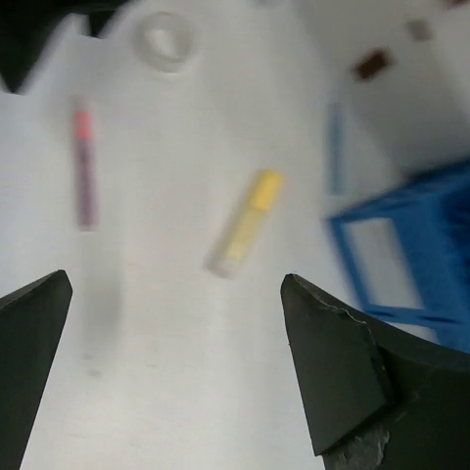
If you stood in front of the camera looking at it, would the pink pen at x=85, y=171 be on your left?
no
Which horizontal direction in the camera image points from the yellow highlighter at x=240, y=239 toward the pink pen at x=85, y=171: left or right?
left
